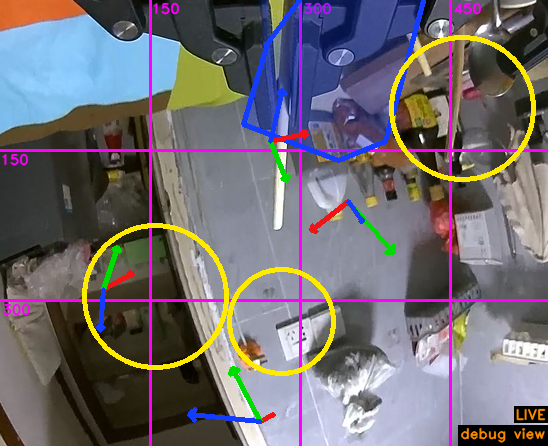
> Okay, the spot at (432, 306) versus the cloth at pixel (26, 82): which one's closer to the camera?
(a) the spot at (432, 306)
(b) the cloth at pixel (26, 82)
b
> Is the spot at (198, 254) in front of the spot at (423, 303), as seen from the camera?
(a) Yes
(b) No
a
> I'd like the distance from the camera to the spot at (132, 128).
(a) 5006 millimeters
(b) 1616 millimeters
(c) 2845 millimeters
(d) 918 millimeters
b
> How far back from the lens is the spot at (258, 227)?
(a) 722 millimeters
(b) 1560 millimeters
a
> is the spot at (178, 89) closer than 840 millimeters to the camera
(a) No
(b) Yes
b
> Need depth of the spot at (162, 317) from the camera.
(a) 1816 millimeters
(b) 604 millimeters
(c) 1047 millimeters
a
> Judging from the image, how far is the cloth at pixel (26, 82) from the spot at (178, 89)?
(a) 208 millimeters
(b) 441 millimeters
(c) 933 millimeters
a
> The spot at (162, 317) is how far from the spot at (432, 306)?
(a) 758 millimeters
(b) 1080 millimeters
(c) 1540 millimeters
c
